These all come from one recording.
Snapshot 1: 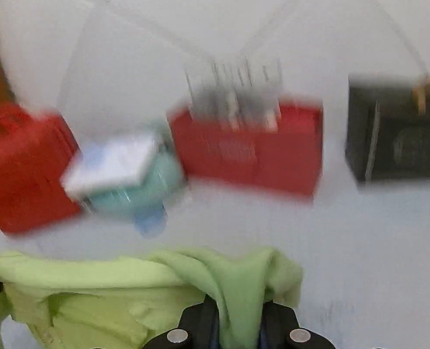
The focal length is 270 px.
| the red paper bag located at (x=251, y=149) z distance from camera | 44.3 cm |
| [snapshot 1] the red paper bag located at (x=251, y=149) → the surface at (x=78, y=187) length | 33.7 cm |
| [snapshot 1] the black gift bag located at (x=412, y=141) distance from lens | 37.9 cm |
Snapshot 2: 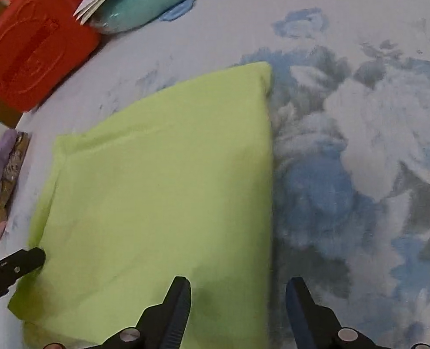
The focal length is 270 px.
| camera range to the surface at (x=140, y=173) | 21.2 cm |
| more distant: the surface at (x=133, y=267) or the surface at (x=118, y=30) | the surface at (x=118, y=30) |
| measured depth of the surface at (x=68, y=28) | 39.9 cm |
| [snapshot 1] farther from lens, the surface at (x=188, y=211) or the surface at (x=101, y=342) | the surface at (x=188, y=211) |
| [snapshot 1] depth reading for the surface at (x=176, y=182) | 50.8 cm |
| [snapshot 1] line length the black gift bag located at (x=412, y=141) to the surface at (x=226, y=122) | 33.4 cm |
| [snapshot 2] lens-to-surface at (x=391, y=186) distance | 12.9 cm |
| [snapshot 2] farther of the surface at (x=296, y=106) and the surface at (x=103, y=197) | the surface at (x=103, y=197) |
